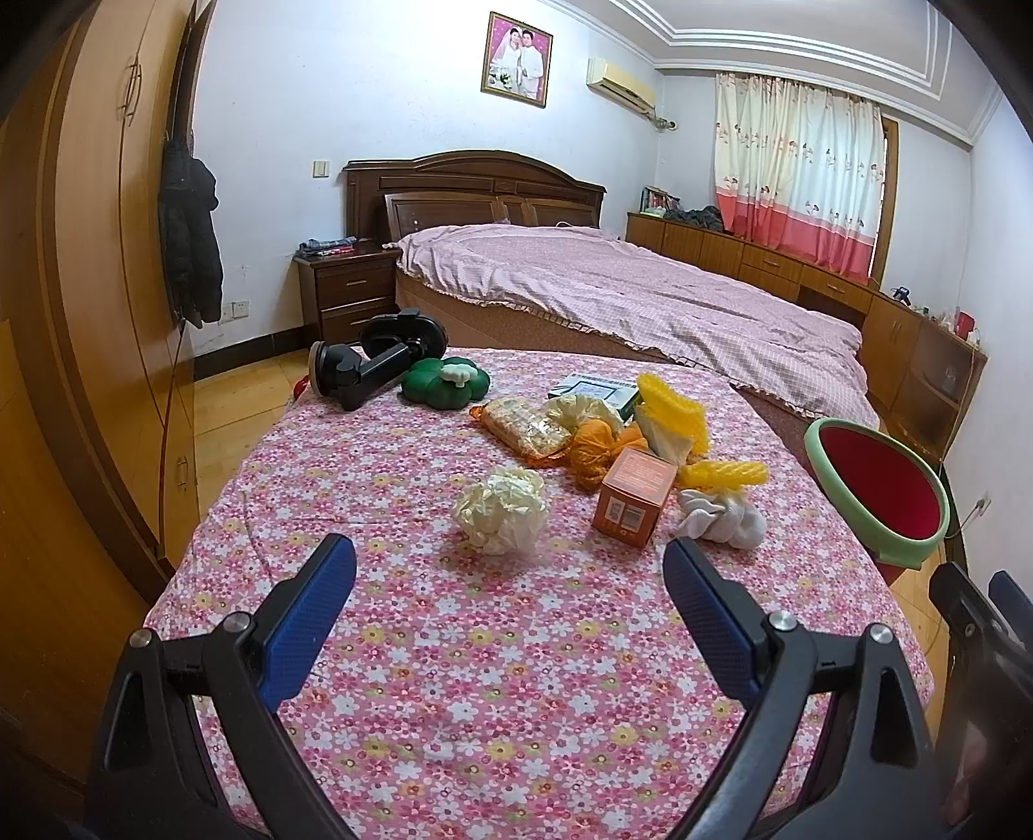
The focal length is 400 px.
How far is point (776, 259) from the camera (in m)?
2.373
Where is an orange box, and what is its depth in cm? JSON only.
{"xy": [634, 496], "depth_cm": 24.5}
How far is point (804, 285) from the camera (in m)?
2.272
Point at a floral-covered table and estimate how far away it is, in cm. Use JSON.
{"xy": [517, 679], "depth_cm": 17.8}
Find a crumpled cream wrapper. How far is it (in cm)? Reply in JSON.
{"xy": [501, 511], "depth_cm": 22.8}
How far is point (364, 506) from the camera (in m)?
0.280
